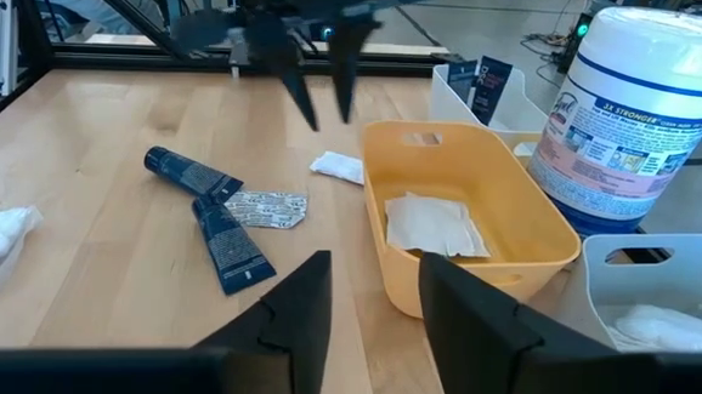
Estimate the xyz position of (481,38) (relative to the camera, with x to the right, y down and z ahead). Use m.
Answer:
(1.228, -1.499, 3.744)

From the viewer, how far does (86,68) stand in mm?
641

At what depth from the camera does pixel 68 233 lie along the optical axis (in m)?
0.35

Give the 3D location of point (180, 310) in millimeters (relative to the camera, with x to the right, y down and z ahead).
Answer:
(-132, 88, 300)

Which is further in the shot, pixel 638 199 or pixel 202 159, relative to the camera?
pixel 202 159

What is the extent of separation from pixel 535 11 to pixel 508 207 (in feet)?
16.13

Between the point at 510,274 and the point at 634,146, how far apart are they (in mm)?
134

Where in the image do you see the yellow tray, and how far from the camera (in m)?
[527, 249], 0.336 m

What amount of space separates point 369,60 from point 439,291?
2.353ft

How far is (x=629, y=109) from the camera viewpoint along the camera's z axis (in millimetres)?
283

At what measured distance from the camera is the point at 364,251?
371 mm

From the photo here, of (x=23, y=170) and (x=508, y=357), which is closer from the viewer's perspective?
(x=508, y=357)

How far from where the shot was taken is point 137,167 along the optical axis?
0.44 m

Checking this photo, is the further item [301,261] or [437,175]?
[437,175]

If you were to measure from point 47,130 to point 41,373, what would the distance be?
585 mm

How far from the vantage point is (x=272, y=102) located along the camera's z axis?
0.60 metres

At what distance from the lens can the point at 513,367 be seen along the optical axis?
0.06 m

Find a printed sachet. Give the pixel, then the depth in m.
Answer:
(264,205), 0.408 m

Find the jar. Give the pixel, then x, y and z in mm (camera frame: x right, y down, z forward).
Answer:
[637,120], at (204, -55, 284)

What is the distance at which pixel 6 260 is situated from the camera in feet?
1.03
